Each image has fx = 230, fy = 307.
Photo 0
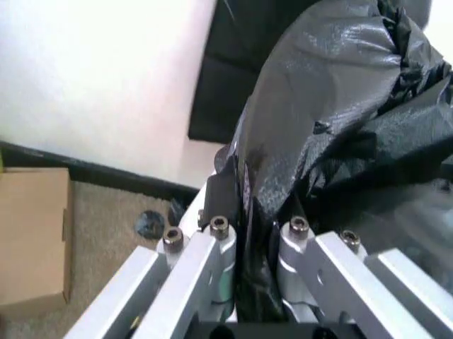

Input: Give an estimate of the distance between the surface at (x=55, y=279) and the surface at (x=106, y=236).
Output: Best guess: 11.9 centimetres.
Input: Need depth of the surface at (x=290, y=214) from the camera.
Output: Depth: 9.7 centimetres.
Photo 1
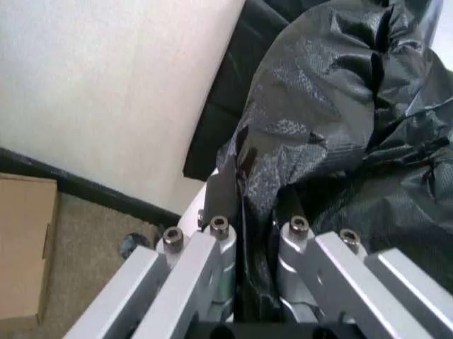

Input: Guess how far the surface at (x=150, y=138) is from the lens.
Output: I'd say 40.7 centimetres.
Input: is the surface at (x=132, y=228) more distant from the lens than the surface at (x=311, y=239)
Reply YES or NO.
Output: YES.
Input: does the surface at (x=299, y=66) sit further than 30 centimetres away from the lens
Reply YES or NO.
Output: NO.
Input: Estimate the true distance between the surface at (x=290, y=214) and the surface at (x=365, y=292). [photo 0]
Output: Looks like 3.9 centimetres.
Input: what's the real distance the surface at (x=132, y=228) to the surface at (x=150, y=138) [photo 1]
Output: About 20.3 centimetres apart.
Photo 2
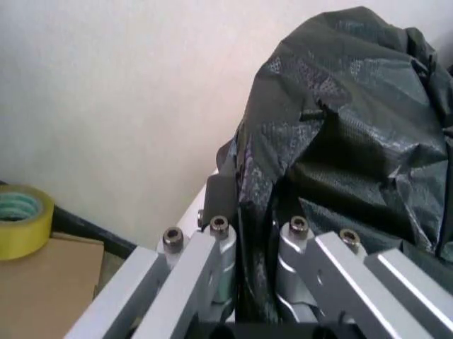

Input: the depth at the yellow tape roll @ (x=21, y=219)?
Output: Roughly 39.3 centimetres.
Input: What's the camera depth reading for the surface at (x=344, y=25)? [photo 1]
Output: About 13.0 centimetres.
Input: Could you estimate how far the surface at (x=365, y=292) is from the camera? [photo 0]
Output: 6.0 centimetres, roughly.
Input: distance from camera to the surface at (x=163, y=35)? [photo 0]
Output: Around 33.3 centimetres.
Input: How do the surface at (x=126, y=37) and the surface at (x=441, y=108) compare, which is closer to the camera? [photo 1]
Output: the surface at (x=441, y=108)
